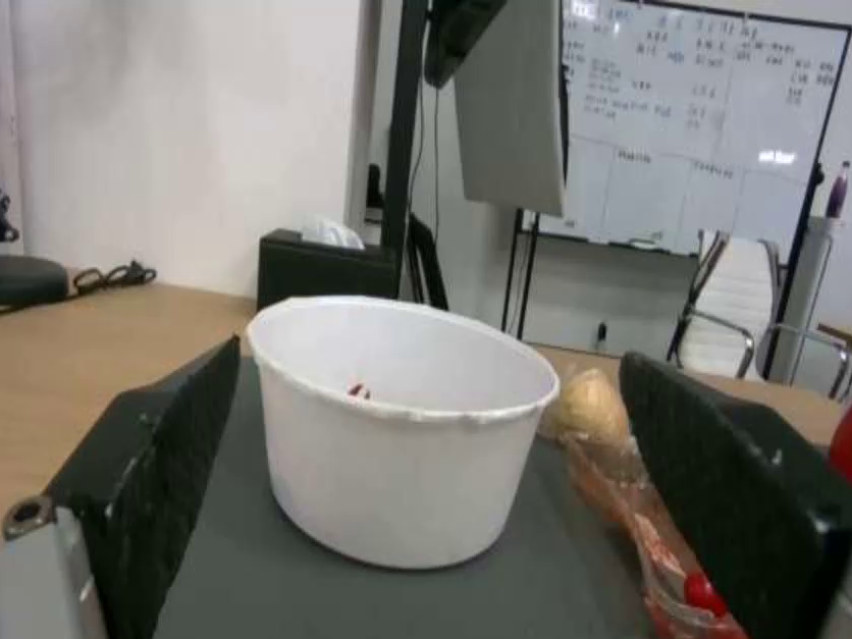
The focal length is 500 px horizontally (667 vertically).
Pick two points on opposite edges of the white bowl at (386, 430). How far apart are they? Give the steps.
True size ≈ 17.4 cm
Edge pixels: (262, 395), (522, 470)
Size in pixels = √((522 − 262)² + (470 − 395)²) = 271 px
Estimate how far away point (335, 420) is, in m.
0.283
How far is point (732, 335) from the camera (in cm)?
217.3
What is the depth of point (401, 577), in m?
0.315
